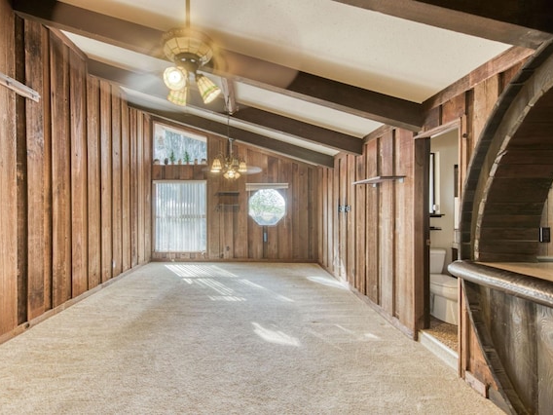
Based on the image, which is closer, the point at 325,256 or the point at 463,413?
the point at 463,413

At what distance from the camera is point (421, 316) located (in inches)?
107

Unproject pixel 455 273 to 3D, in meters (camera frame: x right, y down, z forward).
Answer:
(0.70, 0.26, 1.15)

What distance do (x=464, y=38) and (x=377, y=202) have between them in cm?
207

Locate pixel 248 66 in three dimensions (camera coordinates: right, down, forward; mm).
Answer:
(-244, -1235, 2562)

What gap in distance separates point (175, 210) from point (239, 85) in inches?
167

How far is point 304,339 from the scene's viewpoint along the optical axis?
2.70 metres

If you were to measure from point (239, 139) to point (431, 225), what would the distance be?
3.55m

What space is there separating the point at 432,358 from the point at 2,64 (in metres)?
4.62

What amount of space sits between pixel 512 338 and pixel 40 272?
160 inches

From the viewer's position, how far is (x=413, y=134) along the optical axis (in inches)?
109

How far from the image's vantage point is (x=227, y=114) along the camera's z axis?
13.3 ft

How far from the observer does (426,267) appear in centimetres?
274

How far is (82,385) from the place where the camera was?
78.6 inches

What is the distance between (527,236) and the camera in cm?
112

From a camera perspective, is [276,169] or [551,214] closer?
[551,214]

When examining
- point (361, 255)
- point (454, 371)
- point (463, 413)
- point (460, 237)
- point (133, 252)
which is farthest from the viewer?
point (133, 252)

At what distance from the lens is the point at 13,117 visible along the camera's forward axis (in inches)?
112

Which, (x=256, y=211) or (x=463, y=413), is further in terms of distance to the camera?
(x=256, y=211)

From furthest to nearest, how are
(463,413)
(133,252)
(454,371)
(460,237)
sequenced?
(133,252), (454,371), (463,413), (460,237)

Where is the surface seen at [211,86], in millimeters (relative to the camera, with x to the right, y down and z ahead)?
(-432, -809, 1945)

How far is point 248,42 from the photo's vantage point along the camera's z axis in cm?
234

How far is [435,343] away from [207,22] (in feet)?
10.3
